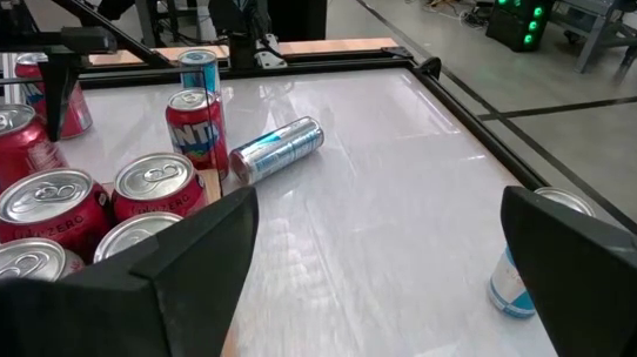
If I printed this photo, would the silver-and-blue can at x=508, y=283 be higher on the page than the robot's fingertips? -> no
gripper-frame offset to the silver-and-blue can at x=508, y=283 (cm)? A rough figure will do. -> 15 to the right, 21 down and 21 forward
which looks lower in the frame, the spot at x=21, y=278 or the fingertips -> the spot at x=21, y=278
